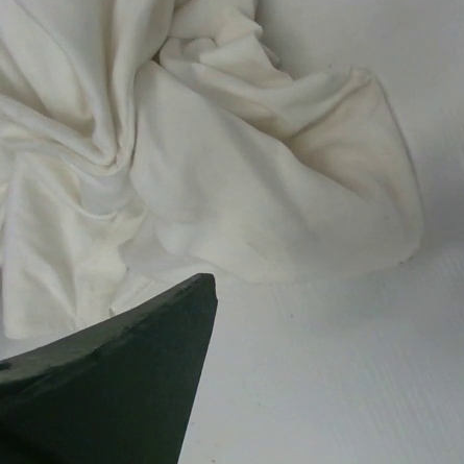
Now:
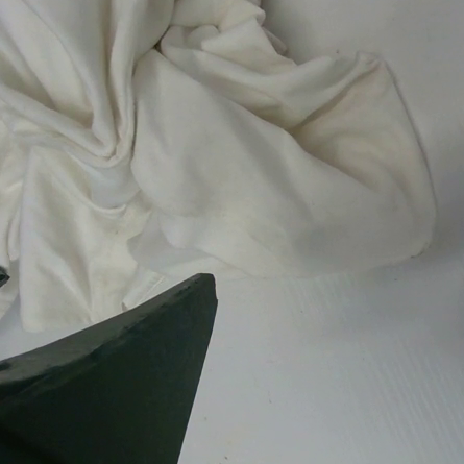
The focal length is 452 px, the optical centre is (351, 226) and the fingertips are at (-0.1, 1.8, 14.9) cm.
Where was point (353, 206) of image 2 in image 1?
[345, 214]
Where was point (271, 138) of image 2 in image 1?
[267, 148]
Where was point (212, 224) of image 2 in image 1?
[208, 231]
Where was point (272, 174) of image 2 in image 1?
[269, 184]
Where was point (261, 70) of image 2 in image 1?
[257, 83]
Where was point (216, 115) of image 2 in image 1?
[214, 125]
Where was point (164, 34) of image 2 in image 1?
[162, 46]
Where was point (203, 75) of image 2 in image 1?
[202, 87]
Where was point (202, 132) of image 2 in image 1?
[201, 142]
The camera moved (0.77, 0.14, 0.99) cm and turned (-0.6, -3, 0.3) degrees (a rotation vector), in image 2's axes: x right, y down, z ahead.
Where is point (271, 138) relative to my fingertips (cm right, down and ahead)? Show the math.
Same point in image 1: (267, 148)
Lens distortion: small
Corrected for the turn = (267, 148) rotated by (0.6, 3, -0.3) degrees = (291, 144)
Parallax in x = 291 - 271 = 20 px
Pixels from centre = 291 - 351 = -60 px
Depth = (focal length · move right - pixels from centre · move ahead) / parallax = (452 · 0.77 - (-60) · 0.99) / 20 = (348.04 - (-59.4)) / 20 = 407.44 / 20 = 20.4 cm
Right of the camera = (x - centre x) · depth / focal length = (271 - 351) · 20.4 / 452 = -3.6 cm
Down from the camera = (y - centre y) · depth / focal length = (138 - 226) · 20.4 / 452 = -4.0 cm
From the fingertips = (right, down, depth) - fingertips = (-3.6, -4.0, 20.4) - (-0.1, 1.8, 14.9) = (-3.5, -5.8, 5.5) cm
Between the fingers? no
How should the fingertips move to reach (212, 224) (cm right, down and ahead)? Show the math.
Same point in image 1: (208, 231)
Lens distortion: small
Corrected for the turn = (208, 231) rotated by (0.6, 3, -0.3) degrees = (234, 227)
Parallax in x = 234 - 212 = 22 px
Pixels from centre = 234 - 351 = -117 px
Depth = (focal length · move right - pixels from centre · move ahead) / parallax = (452 · 0.77 - (-117) · 0.99) / 22 = (348.04 - (-115.83)) / 22 = 463.87 / 22 = 21.1 cm
Right of the camera = (x - centre x) · depth / focal length = (212 - 351) · 21.1 / 452 = -6.5 cm
Down from the camera = (y - centre y) · depth / focal length = (224 - 226) · 21.1 / 452 = -0.1 cm
From the fingertips = (right, down, depth) - fingertips = (-6.5, -0.1, 21.1) - (-0.1, 1.8, 14.9) = (-6.4, -1.9, 6.2) cm
Between the fingers? no
